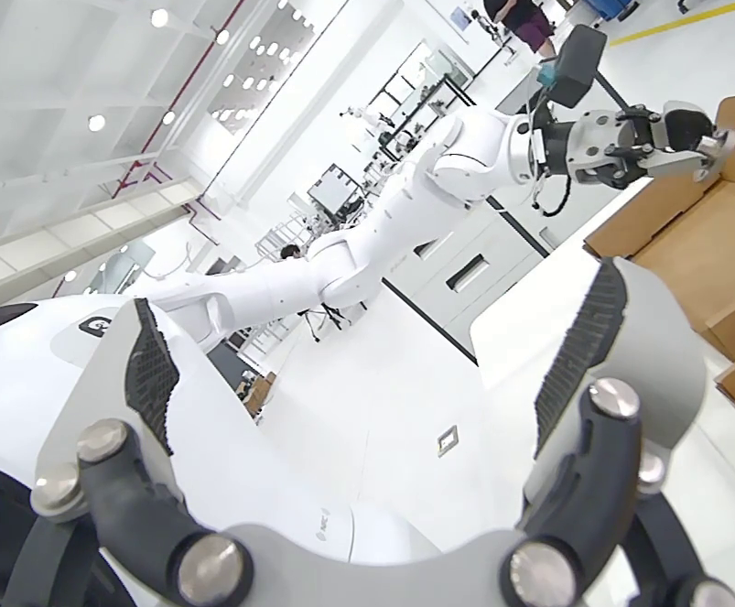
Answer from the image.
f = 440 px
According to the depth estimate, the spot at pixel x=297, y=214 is five hundred forty-two centimetres from the camera.
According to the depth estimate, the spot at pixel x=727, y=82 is two hundred eight centimetres from the camera.
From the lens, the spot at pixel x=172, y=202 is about five hundred seventy-four centimetres away.
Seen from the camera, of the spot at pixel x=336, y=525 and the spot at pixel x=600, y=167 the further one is the spot at pixel x=336, y=525.
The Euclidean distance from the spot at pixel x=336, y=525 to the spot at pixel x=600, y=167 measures forty-seven centimetres.
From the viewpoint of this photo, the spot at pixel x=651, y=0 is three hundred eighty-six centimetres away.
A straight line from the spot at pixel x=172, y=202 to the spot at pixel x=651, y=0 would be five hundred ninety-two centimetres long.
